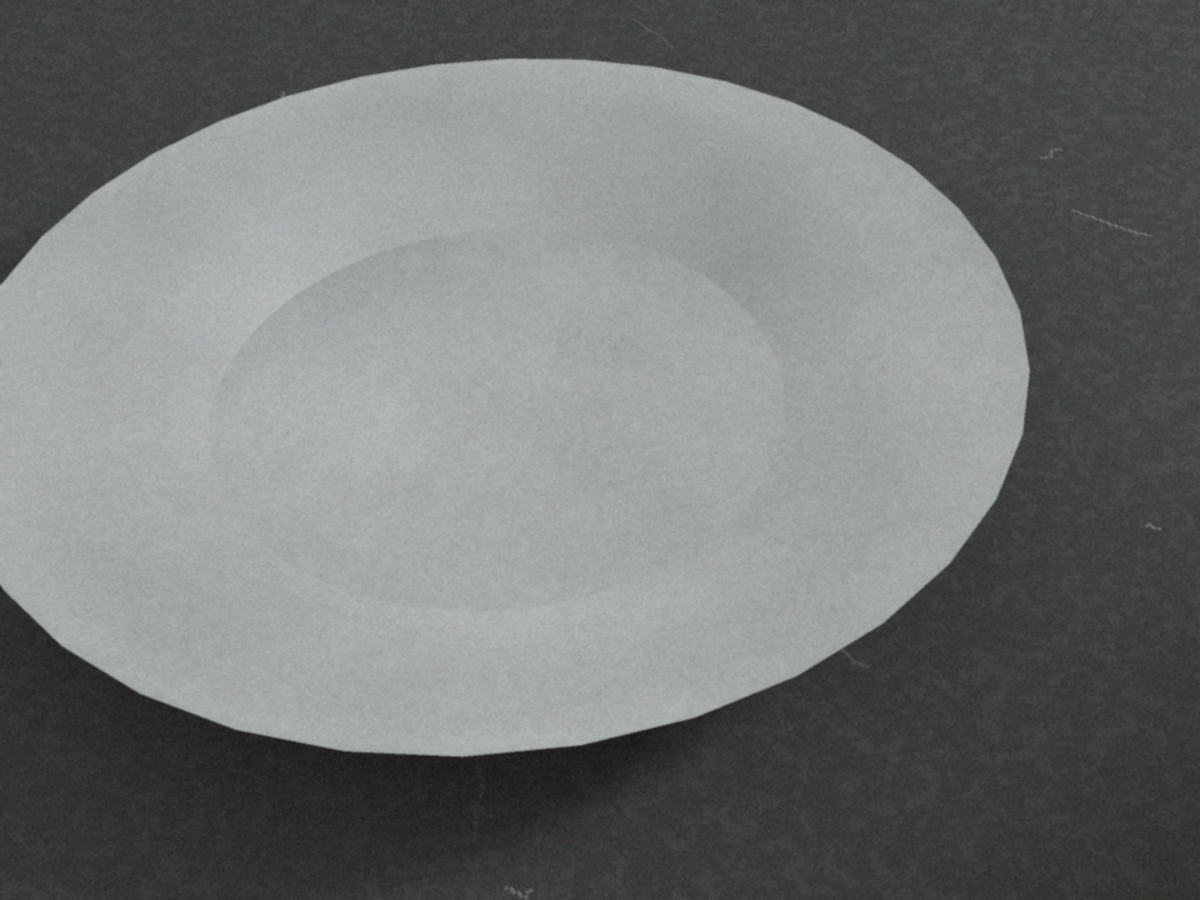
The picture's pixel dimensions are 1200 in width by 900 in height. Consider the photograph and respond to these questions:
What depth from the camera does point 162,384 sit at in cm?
27.5

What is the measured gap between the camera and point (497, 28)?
14.68 inches

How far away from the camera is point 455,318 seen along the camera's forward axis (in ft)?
0.954

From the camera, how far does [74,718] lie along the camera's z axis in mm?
234

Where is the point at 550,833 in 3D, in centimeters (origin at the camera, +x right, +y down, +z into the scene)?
(-0.6, 5.0, 21.8)

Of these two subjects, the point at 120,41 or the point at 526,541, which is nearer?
the point at 526,541

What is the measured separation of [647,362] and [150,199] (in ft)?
0.310

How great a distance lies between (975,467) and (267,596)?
0.335 feet

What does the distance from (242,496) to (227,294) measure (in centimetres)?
4.8

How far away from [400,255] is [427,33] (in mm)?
88

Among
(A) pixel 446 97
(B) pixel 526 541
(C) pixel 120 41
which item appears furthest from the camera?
(C) pixel 120 41

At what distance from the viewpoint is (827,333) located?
278 millimetres

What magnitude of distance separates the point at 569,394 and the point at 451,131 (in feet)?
0.232

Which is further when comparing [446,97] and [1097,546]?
[446,97]

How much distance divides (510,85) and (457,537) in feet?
0.358

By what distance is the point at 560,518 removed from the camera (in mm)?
254

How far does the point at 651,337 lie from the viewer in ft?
0.936

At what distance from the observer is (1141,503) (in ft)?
0.847

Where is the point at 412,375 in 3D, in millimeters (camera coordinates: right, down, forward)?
(-31, -12, 280)

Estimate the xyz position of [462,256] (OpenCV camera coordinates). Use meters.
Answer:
(-0.025, -0.035, 0.304)

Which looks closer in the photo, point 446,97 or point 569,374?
point 569,374

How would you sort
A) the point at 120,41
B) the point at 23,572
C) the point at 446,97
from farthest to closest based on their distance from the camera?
the point at 120,41
the point at 446,97
the point at 23,572

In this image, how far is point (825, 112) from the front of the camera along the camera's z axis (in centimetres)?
34.3
